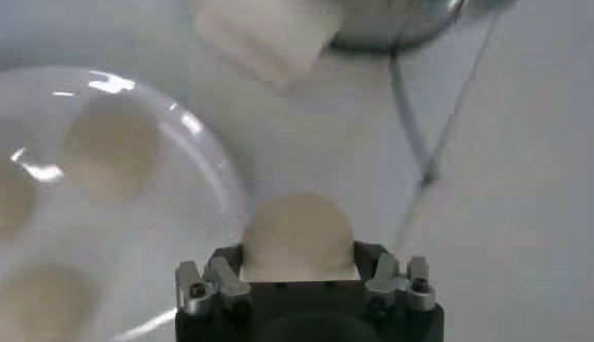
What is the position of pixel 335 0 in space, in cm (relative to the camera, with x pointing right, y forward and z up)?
(2.2, 19.6, 9.7)

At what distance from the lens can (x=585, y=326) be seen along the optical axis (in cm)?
61.5

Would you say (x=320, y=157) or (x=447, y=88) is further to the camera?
(x=447, y=88)

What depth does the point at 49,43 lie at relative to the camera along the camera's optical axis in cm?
31.6

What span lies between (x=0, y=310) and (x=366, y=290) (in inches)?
13.56

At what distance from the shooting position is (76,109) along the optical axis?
1.026 feet

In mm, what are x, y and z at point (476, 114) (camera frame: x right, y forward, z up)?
(266, 510, 83)

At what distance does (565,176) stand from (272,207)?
0.592m

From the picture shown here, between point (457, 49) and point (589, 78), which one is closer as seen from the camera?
point (457, 49)

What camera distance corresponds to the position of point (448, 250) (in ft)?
1.633

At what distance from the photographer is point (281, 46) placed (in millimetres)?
207

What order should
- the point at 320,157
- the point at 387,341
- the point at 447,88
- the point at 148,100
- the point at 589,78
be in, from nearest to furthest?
the point at 387,341, the point at 148,100, the point at 320,157, the point at 447,88, the point at 589,78

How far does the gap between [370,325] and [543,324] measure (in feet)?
2.038

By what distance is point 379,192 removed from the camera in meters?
0.454

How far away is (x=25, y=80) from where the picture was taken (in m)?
0.290

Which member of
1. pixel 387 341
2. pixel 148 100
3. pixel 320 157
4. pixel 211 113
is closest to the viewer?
pixel 387 341

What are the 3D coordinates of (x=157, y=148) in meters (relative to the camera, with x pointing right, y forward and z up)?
(-0.142, 0.343, 0.022)

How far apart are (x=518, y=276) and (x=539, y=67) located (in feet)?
1.110

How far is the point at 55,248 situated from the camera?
1.046ft

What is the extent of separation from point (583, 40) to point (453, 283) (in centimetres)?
47.4

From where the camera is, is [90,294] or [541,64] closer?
[90,294]

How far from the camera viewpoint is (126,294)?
0.343 metres

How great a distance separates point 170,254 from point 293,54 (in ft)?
0.831
